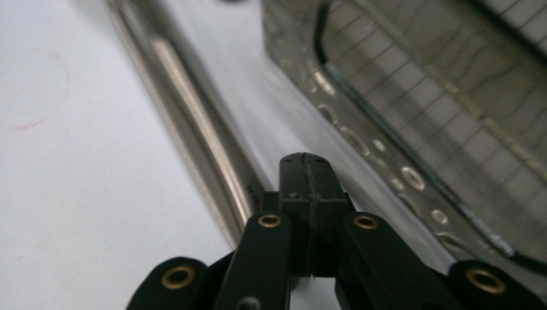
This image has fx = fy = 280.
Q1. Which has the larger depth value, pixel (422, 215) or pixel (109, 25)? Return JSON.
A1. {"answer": "pixel (109, 25)"}

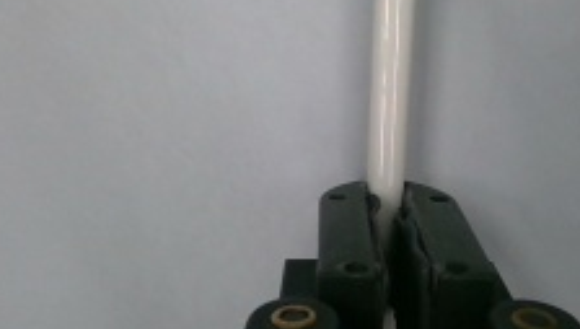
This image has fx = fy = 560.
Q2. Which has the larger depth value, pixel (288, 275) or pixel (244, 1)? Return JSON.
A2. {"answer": "pixel (244, 1)"}

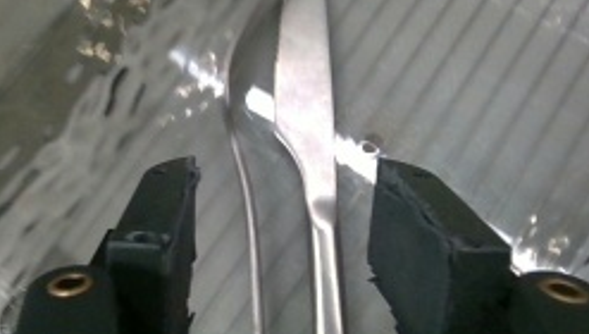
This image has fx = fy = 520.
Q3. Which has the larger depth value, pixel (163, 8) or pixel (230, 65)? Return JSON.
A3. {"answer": "pixel (230, 65)"}

